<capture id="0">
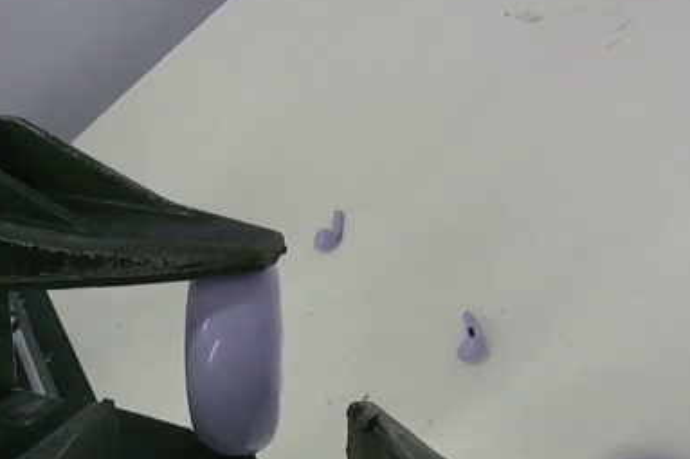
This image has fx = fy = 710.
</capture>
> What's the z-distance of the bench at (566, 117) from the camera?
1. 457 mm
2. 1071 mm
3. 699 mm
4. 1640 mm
1. 457 mm
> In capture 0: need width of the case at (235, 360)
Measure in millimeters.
20 mm
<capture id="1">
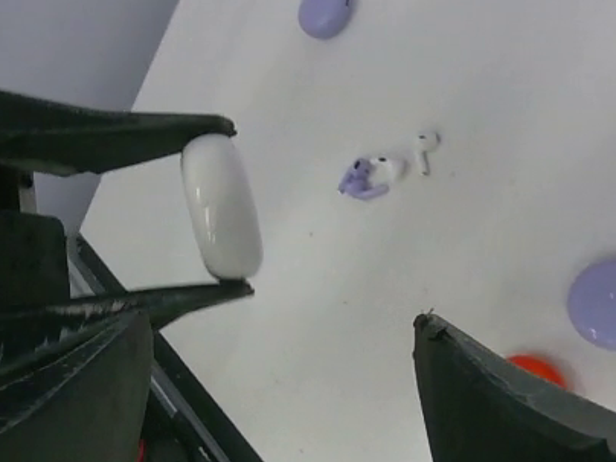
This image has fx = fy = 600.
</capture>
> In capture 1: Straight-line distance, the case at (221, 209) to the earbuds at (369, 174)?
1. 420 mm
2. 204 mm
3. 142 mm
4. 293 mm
4. 293 mm
